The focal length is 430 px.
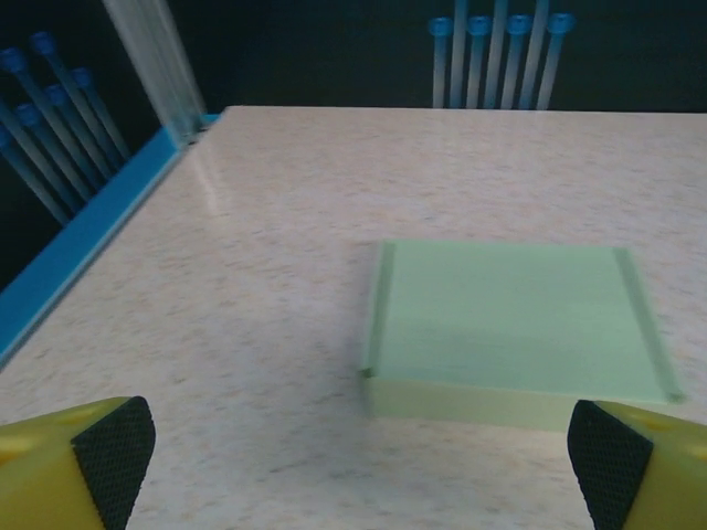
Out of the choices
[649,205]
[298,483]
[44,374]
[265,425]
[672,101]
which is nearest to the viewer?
[298,483]

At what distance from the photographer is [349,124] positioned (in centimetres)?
48.0

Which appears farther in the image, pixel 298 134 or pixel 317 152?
pixel 298 134

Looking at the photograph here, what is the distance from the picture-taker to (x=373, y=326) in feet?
0.788

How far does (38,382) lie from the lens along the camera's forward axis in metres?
0.285

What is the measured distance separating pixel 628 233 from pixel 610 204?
3.5cm

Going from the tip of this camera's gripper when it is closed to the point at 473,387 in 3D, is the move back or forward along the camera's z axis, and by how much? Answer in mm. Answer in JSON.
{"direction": "forward", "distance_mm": 118}

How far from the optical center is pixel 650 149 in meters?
0.392

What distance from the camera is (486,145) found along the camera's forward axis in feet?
1.388

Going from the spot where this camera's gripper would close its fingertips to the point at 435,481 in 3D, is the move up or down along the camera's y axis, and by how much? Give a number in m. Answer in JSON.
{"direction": "down", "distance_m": 0.077}

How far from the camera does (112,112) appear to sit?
461 millimetres

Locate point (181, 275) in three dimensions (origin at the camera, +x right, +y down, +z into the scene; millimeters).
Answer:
(-137, 9, 342)

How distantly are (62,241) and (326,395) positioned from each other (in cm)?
31.4

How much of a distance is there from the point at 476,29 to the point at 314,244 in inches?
10.68

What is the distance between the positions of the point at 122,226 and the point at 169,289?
11.1 cm

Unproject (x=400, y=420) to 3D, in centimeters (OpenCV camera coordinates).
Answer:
(2.7, 8.8, 24.3)

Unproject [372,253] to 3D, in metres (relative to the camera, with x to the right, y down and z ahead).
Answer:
(0.015, -0.009, 0.336)

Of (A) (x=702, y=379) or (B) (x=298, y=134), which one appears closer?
(A) (x=702, y=379)

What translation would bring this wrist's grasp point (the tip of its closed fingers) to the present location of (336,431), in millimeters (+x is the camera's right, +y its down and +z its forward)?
(-11, 60, 150)

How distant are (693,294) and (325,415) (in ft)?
0.826

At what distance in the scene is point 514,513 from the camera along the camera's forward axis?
206mm

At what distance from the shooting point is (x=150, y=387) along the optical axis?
0.275 meters

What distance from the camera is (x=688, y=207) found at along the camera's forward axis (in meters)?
0.336

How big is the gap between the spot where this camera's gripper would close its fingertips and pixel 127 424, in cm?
4.7

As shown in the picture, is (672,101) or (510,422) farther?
(672,101)

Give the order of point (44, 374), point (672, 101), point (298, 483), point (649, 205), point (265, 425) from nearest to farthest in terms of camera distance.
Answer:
1. point (298, 483)
2. point (265, 425)
3. point (44, 374)
4. point (649, 205)
5. point (672, 101)

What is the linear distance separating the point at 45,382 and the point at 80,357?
0.024 meters
